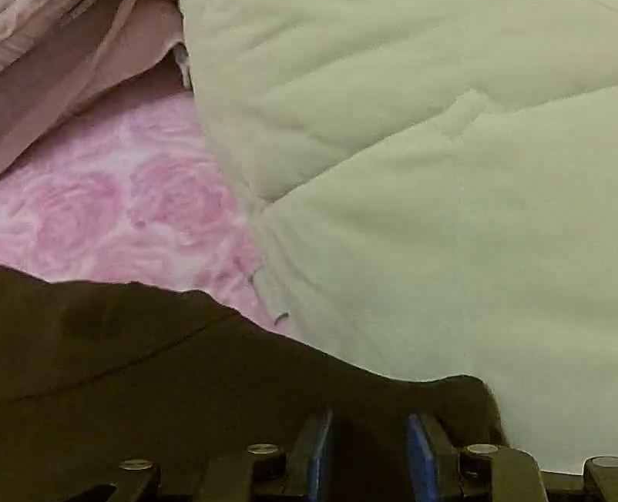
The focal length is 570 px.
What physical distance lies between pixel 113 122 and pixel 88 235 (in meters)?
0.130

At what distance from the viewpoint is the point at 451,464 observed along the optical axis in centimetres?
9.7

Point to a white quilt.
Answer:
(596, 138)

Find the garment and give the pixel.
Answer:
(18, 409)

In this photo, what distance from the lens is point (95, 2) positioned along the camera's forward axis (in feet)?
1.634

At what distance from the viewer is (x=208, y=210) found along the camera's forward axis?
52.0 centimetres

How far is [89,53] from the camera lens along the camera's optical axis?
0.519m

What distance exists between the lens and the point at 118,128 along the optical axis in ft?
1.898

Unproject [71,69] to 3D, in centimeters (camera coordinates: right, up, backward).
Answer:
(-24.1, 18.3, -52.4)

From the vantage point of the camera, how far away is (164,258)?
0.493m

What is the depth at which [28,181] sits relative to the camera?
57.9cm

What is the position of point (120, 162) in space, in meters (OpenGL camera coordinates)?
(-0.198, 0.094, -0.575)

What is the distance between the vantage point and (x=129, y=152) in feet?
1.889
